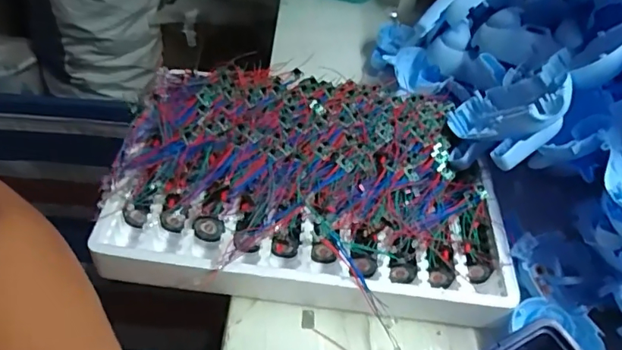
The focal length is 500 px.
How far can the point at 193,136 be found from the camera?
44.9cm

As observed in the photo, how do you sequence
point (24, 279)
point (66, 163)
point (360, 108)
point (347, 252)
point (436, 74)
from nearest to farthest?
1. point (24, 279)
2. point (347, 252)
3. point (360, 108)
4. point (436, 74)
5. point (66, 163)

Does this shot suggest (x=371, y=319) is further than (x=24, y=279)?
Yes

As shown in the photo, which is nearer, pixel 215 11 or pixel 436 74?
pixel 436 74

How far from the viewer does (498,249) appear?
17.09 inches

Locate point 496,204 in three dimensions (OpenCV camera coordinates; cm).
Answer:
(16.9, 2.7, 46.0)

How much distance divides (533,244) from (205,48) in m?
0.95

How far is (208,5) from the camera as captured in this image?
3.668 ft

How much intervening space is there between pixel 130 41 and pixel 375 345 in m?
0.93

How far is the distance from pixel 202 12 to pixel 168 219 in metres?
0.81

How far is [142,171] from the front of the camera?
0.43 m

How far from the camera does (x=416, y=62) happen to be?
0.60 m

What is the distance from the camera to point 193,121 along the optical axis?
0.47 m

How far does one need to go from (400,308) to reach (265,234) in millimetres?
124

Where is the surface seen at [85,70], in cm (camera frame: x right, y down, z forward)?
(-51.7, -23.8, 112.0)

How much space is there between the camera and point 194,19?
113.6 centimetres

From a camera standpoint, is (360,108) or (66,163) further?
(66,163)

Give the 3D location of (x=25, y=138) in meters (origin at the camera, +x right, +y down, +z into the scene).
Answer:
(-0.600, -0.076, 1.024)

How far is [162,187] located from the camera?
1.437ft

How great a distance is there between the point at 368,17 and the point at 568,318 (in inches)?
20.29

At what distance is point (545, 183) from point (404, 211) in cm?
19.4

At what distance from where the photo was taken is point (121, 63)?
3.669 ft

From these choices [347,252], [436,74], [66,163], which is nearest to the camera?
[347,252]
